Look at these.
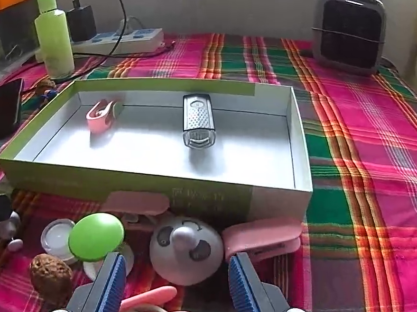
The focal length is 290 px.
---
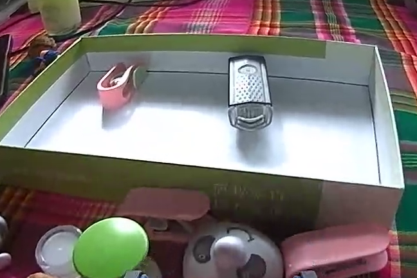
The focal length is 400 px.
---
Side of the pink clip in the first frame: left.
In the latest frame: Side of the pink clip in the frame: left.
